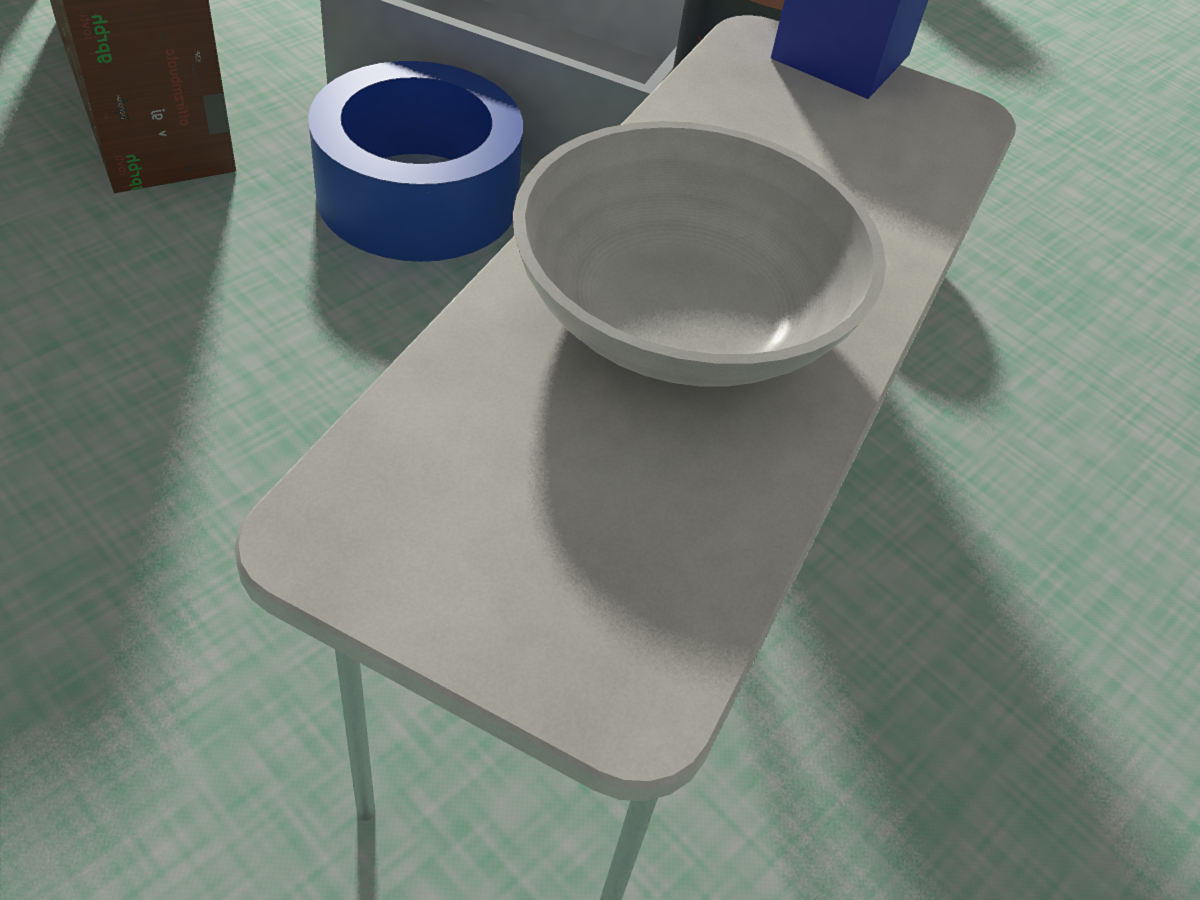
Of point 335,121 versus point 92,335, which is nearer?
point 92,335

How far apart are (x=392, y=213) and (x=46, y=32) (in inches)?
11.33

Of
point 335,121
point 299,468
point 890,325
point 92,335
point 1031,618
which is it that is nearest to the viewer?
point 299,468

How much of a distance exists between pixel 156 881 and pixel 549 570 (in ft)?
0.695

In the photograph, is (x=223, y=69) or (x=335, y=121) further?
(x=223, y=69)

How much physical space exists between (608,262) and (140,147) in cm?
36.5

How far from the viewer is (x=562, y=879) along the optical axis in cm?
38.1

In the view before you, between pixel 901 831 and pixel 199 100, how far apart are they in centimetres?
46.7

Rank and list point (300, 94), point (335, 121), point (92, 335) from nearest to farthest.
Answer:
point (92, 335)
point (335, 121)
point (300, 94)

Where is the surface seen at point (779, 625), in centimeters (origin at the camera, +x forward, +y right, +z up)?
(45.6, 7.2, -7.1)

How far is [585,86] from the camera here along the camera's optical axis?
59.0 cm

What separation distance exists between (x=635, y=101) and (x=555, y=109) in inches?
1.92

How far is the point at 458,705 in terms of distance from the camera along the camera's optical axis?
22.6 centimetres

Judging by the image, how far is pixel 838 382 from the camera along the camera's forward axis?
11.59 inches

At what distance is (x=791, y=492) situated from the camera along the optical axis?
268 mm

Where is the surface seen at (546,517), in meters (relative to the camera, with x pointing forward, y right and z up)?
(0.256, -0.012, -0.015)

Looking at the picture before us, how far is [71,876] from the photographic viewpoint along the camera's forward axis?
365 mm

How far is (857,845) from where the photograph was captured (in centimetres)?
40.0

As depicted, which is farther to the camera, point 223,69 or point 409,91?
point 223,69

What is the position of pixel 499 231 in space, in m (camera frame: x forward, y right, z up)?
(0.591, -0.052, 0.114)

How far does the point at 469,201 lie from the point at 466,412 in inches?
12.10

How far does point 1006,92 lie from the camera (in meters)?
0.746

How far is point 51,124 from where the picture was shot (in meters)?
0.615
